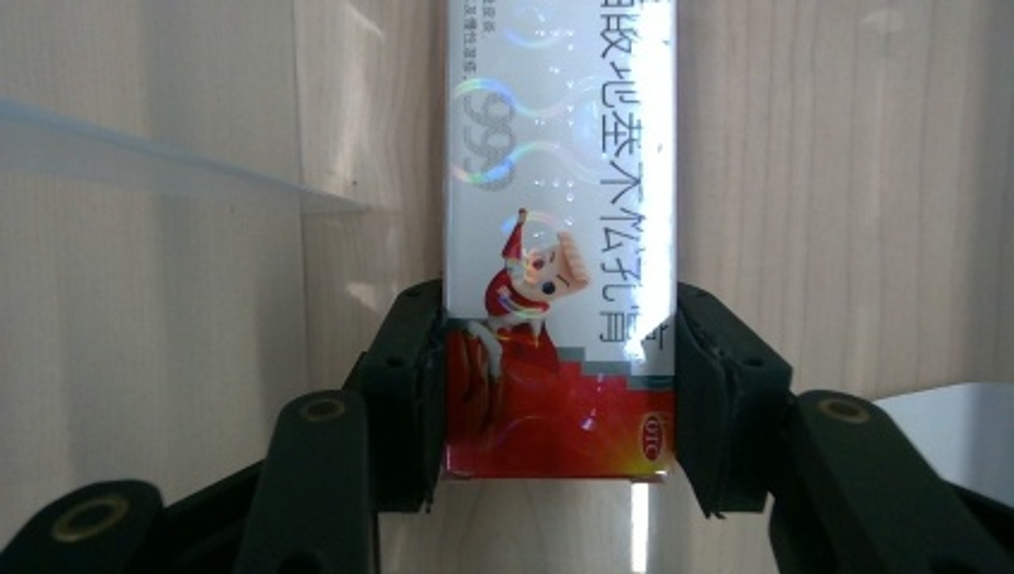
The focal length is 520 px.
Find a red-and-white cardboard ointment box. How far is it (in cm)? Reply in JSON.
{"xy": [560, 65], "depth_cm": 8.8}
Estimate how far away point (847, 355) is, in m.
0.126
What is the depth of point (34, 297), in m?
0.129
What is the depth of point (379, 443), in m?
0.074
